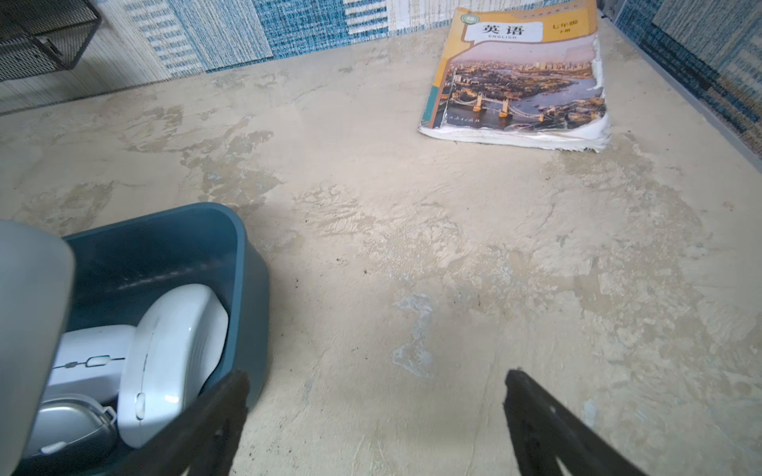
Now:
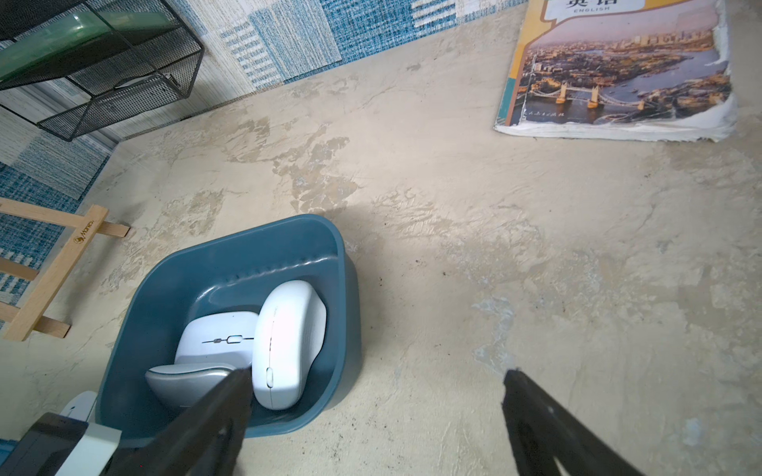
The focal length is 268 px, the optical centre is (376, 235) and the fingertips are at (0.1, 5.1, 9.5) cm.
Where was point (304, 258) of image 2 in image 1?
[207, 257]
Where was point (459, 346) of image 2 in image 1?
[378, 348]
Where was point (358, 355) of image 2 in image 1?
[263, 368]
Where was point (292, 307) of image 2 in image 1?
[180, 316]
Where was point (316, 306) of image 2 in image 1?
[215, 314]
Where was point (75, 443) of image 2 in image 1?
out of view
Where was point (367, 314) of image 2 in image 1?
[278, 320]
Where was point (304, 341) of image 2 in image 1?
[192, 357]
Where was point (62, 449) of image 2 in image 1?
out of view
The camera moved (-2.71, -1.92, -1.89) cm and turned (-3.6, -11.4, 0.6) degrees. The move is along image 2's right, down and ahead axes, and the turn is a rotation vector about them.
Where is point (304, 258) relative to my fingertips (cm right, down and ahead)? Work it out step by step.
In image 1: (207, 257)
Lens distortion: small
With the camera's turn undone = (207, 257) rotated by (3.6, 11.4, -0.6) degrees = (275, 240)
Parallax in x = 275 − 304 = -29 px
Pixels from centre = 275 − 376 = -101 px
Depth = (focal length × move right − pixels from centre × move ahead) / parallax = (268 × (-2.71) − (-101) × (-1.89)) / (-29) = (-726.28 − 190.89) / (-29) = -917.17 / (-29) = 31.6 cm
Right of the camera ≈ -8.5 cm
Down from the camera ≈ 2.5 cm
From the fingertips = (right, down, depth) − fingertips = (-8.5, 2.5, 31.6) − (0.1, 5.1, 9.5) = (-8.6, -2.6, 22.1) cm
Is that point where the fingertips would close? no
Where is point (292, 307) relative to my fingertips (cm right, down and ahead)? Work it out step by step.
In image 1: (180, 316)
Lens distortion: small
With the camera's turn undone = (180, 316) rotated by (3.6, 11.4, -0.6) degrees = (255, 292)
Parallax in x = 255 − 292 = -37 px
Pixels from centre = 255 − 376 = -121 px
Depth = (focal length × move right − pixels from centre × move ahead) / parallax = (268 × (-2.71) − (-121) × (-1.89)) / (-37) = (-726.28 − 228.69) / (-37) = -954.97 / (-37) = 25.8 cm
Right of the camera ≈ -8.1 cm
Down from the camera ≈ 6.5 cm
From the fingertips = (right, down, depth) − fingertips = (-8.1, 6.5, 25.8) − (0.1, 5.1, 9.5) = (-8.2, 1.4, 16.3) cm
Is that point where the fingertips would close? no
